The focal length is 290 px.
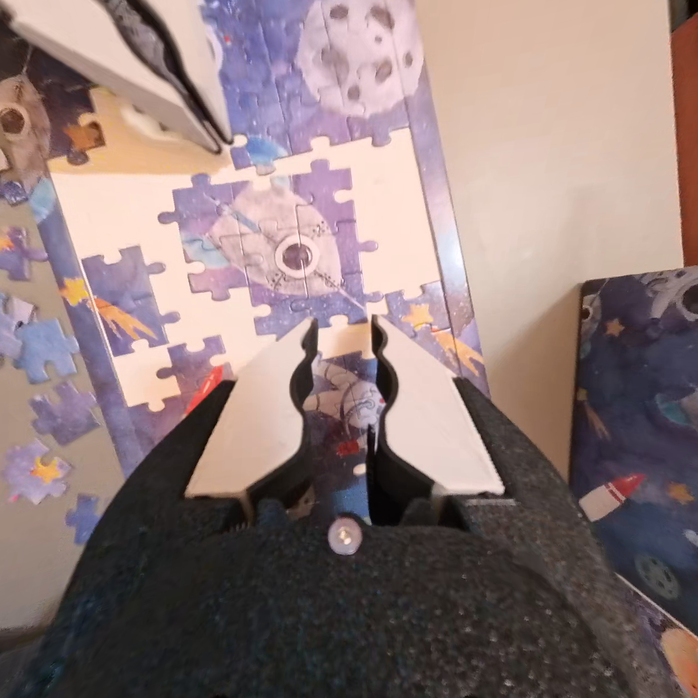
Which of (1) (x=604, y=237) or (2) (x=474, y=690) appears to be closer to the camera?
(2) (x=474, y=690)

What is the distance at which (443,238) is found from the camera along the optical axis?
159mm

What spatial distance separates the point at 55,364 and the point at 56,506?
8.4 centimetres

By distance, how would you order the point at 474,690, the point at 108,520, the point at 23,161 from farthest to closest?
the point at 23,161, the point at 108,520, the point at 474,690

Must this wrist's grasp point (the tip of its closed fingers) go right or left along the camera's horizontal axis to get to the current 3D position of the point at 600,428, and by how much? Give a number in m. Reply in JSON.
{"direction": "right", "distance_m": 0.133}

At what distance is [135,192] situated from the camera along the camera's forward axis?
0.154 m

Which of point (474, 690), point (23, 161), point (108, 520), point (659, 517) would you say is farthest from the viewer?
point (23, 161)

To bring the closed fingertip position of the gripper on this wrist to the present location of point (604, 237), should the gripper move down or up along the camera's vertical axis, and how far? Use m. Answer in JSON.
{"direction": "up", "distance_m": 0.046}

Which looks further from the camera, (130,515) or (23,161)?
(23,161)

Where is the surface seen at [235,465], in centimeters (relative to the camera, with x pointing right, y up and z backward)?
(-2.6, -2.7, -6.8)

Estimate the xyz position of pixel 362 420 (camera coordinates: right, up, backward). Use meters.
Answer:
(0.008, -0.041, -0.168)

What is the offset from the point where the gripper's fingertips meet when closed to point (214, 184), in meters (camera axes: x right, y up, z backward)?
(-0.070, 0.071, -0.002)

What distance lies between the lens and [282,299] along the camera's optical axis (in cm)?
16.1

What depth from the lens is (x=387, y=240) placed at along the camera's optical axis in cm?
15.8

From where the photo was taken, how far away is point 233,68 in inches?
5.83

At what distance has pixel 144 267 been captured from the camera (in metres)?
0.157

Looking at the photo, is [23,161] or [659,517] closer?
[659,517]

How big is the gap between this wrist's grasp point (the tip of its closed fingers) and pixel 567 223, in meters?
0.130

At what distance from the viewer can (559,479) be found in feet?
0.212

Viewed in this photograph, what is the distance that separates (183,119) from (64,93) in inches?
3.37

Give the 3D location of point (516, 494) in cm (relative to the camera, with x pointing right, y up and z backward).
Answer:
(3.5, -3.1, -6.2)

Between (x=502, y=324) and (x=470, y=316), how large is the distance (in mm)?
19

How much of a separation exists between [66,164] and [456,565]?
234 millimetres

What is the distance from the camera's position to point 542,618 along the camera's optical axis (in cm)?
4.2

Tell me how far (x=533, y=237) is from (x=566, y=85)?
77 millimetres

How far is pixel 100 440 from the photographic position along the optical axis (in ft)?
0.549

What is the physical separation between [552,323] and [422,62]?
15.3 cm
